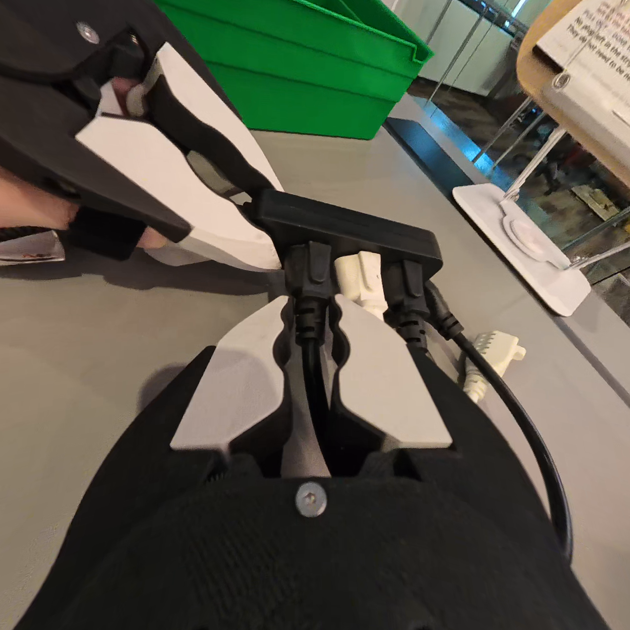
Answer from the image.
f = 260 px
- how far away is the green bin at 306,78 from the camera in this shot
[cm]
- 24.7 centimeters.
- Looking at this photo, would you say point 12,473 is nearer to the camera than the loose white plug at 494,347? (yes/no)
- Yes.
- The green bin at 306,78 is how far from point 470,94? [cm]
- 574.1 centimeters.
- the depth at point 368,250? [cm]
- 14.7 centimeters.
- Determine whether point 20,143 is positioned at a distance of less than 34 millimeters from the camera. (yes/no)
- No.
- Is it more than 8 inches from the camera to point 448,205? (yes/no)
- Yes.
